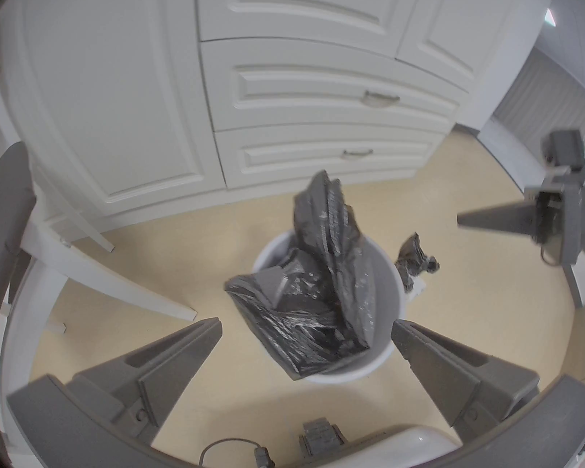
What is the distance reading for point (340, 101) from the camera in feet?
1.21

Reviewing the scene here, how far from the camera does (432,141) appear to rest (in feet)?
1.81

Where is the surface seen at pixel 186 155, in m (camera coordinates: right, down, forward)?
(-0.247, -0.180, 0.387)

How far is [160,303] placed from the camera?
0.921 ft

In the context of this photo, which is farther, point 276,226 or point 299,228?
point 276,226

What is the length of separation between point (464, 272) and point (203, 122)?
37.25 inches

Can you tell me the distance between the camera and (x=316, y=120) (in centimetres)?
40.2

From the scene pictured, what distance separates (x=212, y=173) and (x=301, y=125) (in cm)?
25.4

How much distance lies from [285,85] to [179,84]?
0.20m

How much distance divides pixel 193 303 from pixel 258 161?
40.2 cm

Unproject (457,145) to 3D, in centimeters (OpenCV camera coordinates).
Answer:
(134.0, -72.9, 110.2)

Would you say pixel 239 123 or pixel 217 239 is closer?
pixel 239 123

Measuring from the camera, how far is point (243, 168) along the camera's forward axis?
478 mm

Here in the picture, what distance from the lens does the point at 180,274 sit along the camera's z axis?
46.8cm

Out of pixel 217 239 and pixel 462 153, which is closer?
pixel 217 239

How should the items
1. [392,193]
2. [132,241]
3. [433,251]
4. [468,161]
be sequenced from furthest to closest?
[468,161] → [392,193] → [433,251] → [132,241]

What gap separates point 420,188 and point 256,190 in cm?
71.6

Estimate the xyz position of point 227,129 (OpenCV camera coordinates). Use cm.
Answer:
(-14.3, -22.6, 36.5)

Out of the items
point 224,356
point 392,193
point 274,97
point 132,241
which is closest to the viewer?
point 274,97

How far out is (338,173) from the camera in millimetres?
605

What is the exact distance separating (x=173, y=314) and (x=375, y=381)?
492 millimetres

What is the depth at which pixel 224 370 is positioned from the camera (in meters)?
0.37

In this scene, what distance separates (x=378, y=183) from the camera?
2.331 ft
